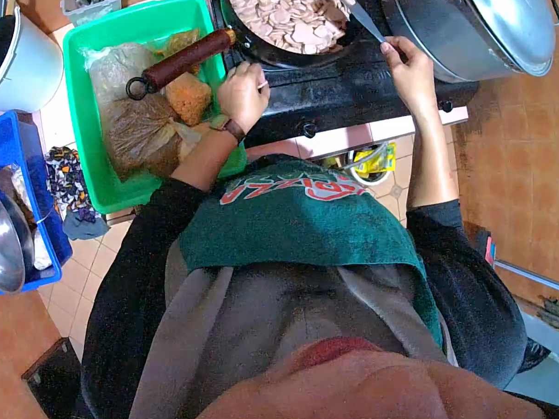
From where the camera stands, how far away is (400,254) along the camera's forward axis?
21.2cm

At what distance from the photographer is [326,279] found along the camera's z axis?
0.677ft

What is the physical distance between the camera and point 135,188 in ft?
1.624

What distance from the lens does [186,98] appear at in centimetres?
51.9

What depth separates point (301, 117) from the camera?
1.771 feet

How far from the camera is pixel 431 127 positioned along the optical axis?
0.342 m

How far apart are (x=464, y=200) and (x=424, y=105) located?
1.956 m

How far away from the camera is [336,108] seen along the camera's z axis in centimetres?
54.6

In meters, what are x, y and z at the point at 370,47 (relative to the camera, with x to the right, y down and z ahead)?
(0.198, -0.333, 0.501)

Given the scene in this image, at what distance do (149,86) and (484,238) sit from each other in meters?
2.141

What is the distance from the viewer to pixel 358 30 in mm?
475

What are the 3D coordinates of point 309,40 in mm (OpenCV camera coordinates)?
(56, -288, 423)

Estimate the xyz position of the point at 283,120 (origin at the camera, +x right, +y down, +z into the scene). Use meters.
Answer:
(0.009, -0.172, 0.532)

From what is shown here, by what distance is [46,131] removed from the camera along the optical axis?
1.618 ft

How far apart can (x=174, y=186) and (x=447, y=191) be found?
39.9 centimetres

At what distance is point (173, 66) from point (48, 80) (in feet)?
1.551

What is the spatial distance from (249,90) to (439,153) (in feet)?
0.995
